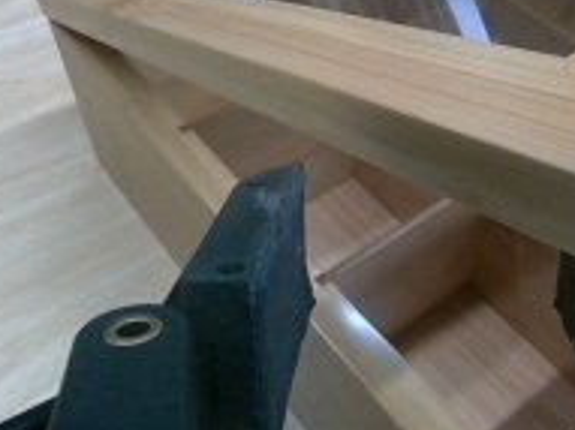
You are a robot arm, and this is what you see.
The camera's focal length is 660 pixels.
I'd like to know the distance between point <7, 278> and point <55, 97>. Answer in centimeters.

Approximately 10 cm.

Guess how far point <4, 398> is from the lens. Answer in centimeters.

Approximately 23 cm.

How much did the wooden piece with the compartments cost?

I can't tell its price from the photo.

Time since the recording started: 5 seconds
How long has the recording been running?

It has been running for 5 seconds.

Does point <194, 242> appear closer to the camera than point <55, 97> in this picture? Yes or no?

Yes.

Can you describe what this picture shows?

A dark gripper finger is in front of a light wooden box-like piece with divided compartments inside, resting on a pale wood-look surface.

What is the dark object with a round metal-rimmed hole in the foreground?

It looks like part of the robot's gripper.

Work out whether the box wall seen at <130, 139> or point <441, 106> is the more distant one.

The box wall seen at <130, 139>.

